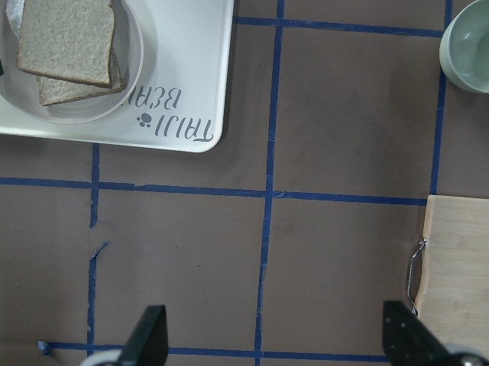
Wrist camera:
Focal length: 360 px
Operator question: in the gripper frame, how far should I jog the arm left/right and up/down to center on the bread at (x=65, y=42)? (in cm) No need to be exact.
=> 24 centimeters to the left and 20 centimeters up
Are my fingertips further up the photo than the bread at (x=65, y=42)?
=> no
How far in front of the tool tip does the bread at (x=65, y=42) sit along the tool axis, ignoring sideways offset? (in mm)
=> 303 millimeters
